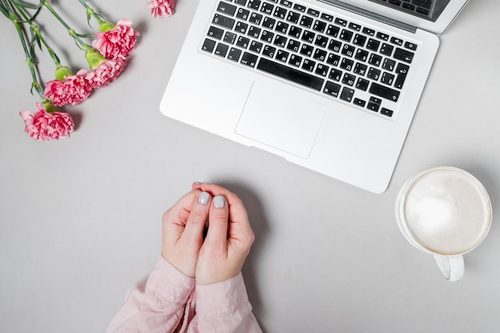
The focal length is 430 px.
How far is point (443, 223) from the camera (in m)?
0.60
